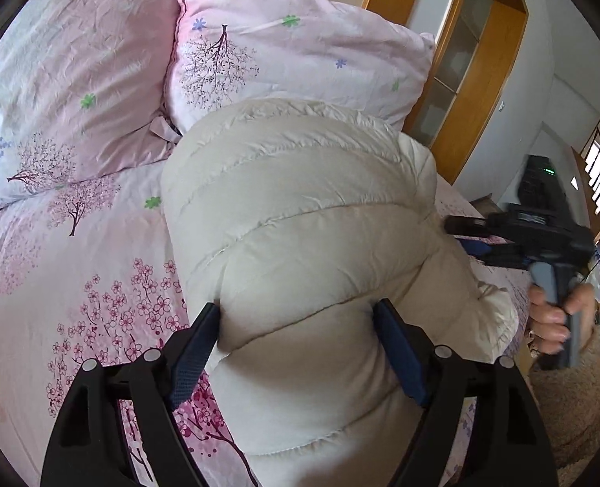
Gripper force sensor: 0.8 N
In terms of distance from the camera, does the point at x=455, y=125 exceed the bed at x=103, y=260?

Yes.

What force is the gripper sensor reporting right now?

0.8 N

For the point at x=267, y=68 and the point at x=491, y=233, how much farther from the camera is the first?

Something like 78 mm.

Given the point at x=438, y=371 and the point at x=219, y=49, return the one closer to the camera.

That would be the point at x=438, y=371.

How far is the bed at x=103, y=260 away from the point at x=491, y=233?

Approximately 428 mm.

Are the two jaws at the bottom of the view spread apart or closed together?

The two jaws are spread apart.

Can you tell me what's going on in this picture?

A puffy, cream-coloured quilted item, possibly a padded garment, lies on a bed with pink tree-and-blossom bedding and matching pillows. Two dark gripper jaws reach in from the bottom of the view, and on the right a hand holds another black gripper-like device. Wooden furniture with a glass panel stands in the background.

